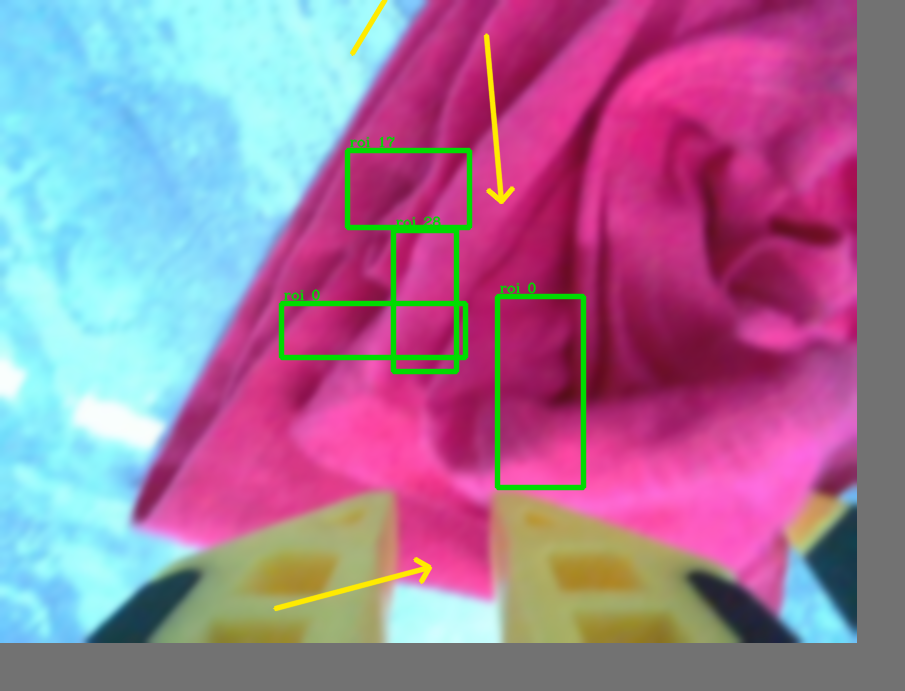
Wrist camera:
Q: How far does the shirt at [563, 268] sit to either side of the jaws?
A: 35 mm right.
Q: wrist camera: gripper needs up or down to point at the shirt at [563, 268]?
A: Up.
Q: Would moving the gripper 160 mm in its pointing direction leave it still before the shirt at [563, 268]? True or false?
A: False.
